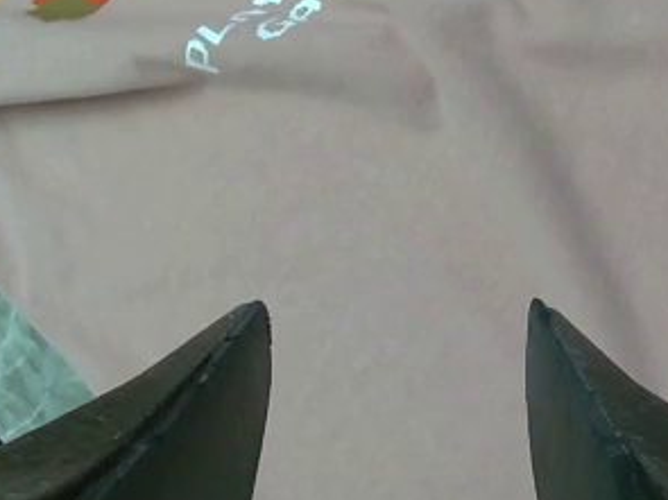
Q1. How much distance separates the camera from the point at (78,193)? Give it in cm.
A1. 39.1 centimeters from the camera.

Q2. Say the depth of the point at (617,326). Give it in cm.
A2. 26.4 centimeters or so.

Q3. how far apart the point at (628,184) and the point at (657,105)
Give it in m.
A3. Approximately 0.025 meters.

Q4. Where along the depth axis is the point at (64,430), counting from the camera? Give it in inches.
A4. Around 3.8 inches.

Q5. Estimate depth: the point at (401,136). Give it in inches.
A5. That's 11.9 inches.

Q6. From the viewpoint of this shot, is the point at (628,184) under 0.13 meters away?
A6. nope

